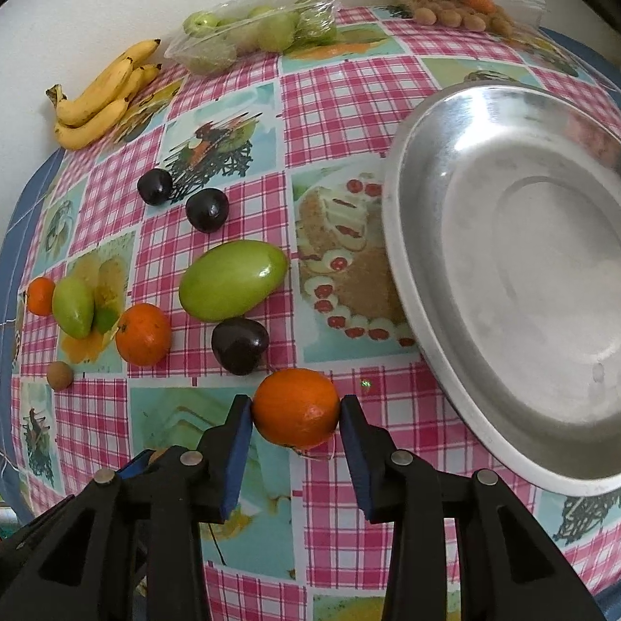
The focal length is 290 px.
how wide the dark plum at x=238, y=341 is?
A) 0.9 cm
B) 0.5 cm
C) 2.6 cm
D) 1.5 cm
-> C)
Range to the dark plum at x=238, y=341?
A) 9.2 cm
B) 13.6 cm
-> B)
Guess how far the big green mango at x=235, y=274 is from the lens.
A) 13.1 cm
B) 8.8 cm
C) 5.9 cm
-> A)
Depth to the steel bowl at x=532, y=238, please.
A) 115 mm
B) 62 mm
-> A)
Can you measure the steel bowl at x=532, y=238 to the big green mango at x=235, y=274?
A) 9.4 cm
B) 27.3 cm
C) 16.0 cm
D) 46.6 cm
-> C)
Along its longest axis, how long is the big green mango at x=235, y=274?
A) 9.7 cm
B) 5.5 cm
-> B)
